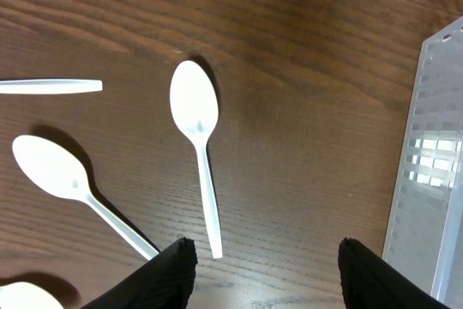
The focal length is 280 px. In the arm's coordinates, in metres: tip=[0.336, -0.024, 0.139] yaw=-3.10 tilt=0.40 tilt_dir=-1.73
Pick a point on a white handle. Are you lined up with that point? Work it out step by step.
White handle: at (57, 86)
Going straight down, the gripper lands at: (248, 182)
Offset right in the picture: about -0.157 m
Offset up in the picture: about 0.079 m
Picture right, in the arm's axes = (cos(yaw), sin(yaw)) = (cos(-3.10), sin(-3.10)) = (-0.999, -0.042)
Picture up, in the arm's axes = (-sin(yaw), cos(yaw)) = (0.042, -0.999)
Move = offset right * picture right + offset up * picture up = -0.157 * (-0.999, -0.042) + 0.079 * (0.042, -0.999) = (0.160, -0.072) m
Target = tip + move = (0.336, -0.024) + (0.160, -0.072) = (0.496, -0.096) m
Length of the move = sqrt(0.160^2 + (-0.072)^2) = 0.175 m
Lined up (within 0.02 m)? 0.175 >= 0.02, so no
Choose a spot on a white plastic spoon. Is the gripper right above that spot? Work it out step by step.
White plastic spoon: at (21, 295)
Going straight down, the gripper lands at: (248, 182)
Offset right in the picture: about -0.193 m
Offset up in the picture: about -0.098 m
Picture right, in the arm's axes = (cos(yaw), sin(yaw)) = (cos(-3.10), sin(-3.10)) = (-0.999, -0.042)
Picture up, in the arm's axes = (-sin(yaw), cos(yaw)) = (0.042, -0.999)
Move = offset right * picture right + offset up * picture up = -0.193 * (-0.999, -0.042) + (-0.098) * (0.042, -0.999) = (0.189, 0.106) m
Target = tip + move = (0.336, -0.024) + (0.189, 0.106) = (0.525, 0.082) m
Length of the move = sqrt(0.189^2 + 0.106^2) = 0.217 m
Lined up (within 0.02 m)? 0.217 >= 0.02, so no
